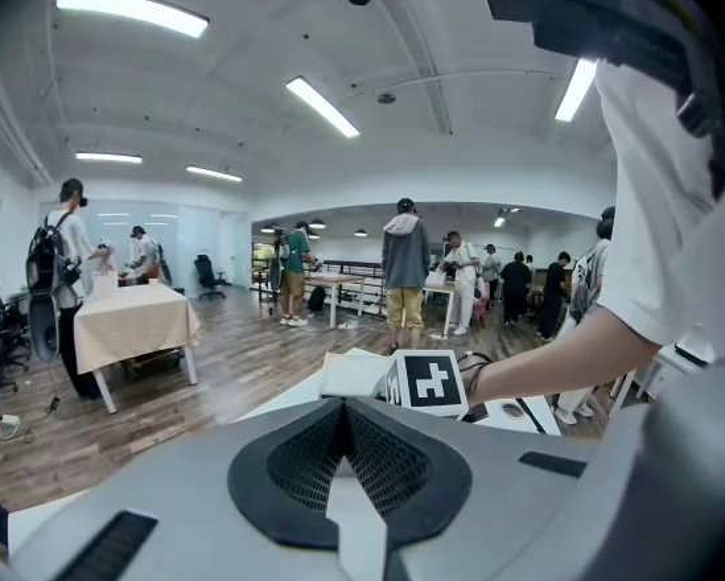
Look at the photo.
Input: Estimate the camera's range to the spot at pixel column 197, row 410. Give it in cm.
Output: About 102.2 cm from the camera.
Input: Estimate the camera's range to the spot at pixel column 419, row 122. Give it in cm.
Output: About 276.6 cm from the camera.
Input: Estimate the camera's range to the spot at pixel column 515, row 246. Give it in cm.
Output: About 501.1 cm from the camera.
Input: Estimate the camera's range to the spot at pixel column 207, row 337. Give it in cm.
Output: About 216.5 cm from the camera.
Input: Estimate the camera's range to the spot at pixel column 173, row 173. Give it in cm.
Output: About 310.1 cm from the camera.
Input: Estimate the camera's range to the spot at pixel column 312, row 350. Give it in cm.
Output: About 224.6 cm from the camera.
